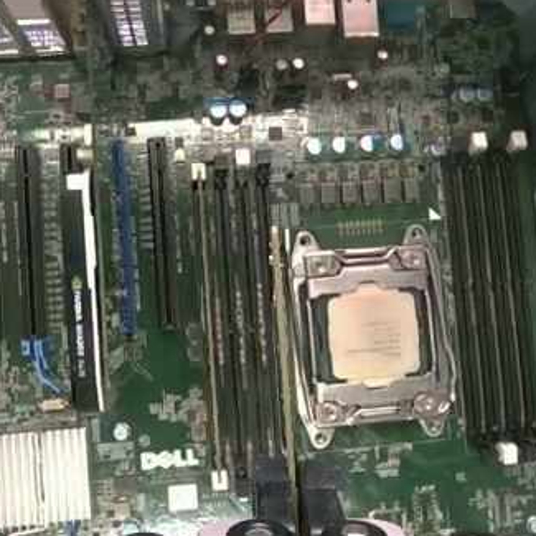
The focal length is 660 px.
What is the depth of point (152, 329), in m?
0.310
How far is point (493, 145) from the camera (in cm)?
31.6
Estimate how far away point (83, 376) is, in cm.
23.8
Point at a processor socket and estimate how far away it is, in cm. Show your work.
Pixel: (375, 362)
Edges: (364, 247), (380, 421)
Apparent size = √((380 - 364)² + (421 - 247)²) = 175 px
Real size ≈ 8.4 cm
Depth = focal length × real size / apparent size = 660 × 8.4 / 175 = 31.7 cm
